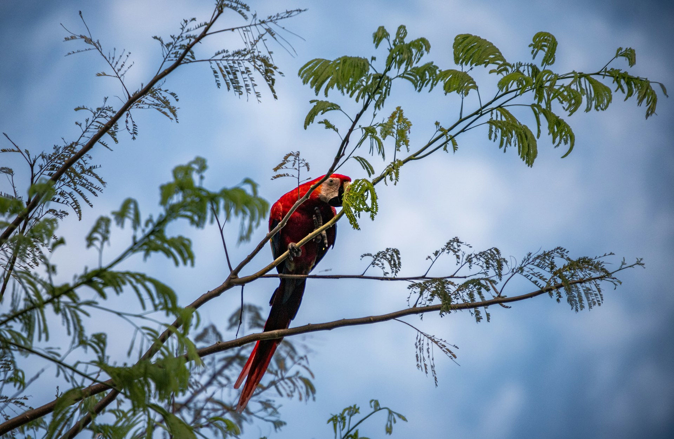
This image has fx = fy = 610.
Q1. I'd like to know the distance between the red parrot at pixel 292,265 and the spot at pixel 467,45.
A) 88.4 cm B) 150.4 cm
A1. A) 88.4 cm

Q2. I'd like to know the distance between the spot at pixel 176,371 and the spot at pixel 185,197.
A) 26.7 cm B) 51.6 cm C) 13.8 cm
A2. A) 26.7 cm

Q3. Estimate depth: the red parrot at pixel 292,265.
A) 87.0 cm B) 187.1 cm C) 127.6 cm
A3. B) 187.1 cm

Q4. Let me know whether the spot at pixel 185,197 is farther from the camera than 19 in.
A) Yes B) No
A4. A) Yes

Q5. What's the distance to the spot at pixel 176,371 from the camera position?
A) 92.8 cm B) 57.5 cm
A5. A) 92.8 cm

